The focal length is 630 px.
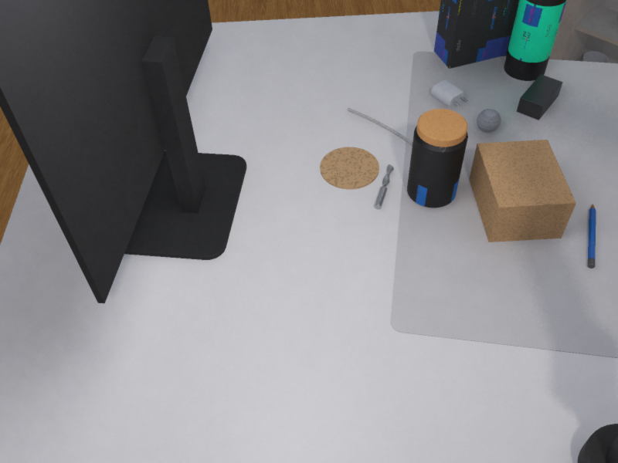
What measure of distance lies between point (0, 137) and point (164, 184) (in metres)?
1.548

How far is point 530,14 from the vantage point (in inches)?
42.49

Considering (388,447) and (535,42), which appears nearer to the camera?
(388,447)

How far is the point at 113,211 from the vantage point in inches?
28.10

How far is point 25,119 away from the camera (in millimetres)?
521

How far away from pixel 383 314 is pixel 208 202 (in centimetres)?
32.7

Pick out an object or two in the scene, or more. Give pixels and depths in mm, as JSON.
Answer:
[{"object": "box", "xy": [521, 190], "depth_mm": 881}, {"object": "monitor", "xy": [117, 127], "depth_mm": 707}]

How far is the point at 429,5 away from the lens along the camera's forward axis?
2762 mm

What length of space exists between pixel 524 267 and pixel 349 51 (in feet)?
1.946

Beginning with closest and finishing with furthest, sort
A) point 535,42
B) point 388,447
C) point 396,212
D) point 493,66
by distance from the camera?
point 388,447
point 396,212
point 535,42
point 493,66

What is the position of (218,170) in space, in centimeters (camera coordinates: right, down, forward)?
(-14.8, -10.0, 102.5)

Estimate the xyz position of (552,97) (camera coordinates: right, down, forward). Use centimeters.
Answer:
(42.8, -23.5, 110.4)

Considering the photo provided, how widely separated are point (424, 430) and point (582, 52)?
2.095m

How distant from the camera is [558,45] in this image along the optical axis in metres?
2.198

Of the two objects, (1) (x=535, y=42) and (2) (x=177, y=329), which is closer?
(2) (x=177, y=329)

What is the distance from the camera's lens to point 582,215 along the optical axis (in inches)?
37.35

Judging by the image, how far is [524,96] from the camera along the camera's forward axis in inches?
43.02

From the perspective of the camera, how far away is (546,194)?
0.876 meters
